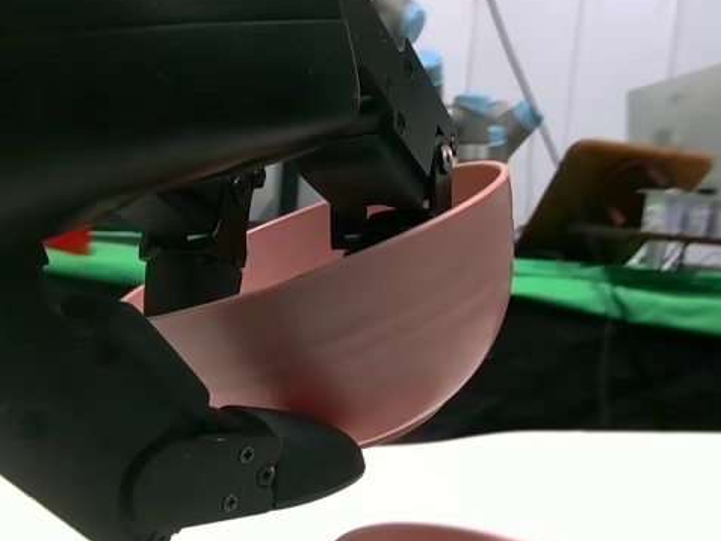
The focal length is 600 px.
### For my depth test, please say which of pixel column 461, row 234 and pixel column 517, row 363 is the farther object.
Pixel column 517, row 363.

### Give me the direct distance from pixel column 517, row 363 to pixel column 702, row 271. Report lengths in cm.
Around 44.9 cm.

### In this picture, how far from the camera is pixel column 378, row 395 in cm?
Around 13.4 cm.

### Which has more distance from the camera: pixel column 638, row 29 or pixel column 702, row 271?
Pixel column 638, row 29.

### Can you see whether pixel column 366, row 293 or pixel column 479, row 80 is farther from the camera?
Pixel column 479, row 80.

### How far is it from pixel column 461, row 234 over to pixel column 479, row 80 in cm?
Around 204.6 cm.

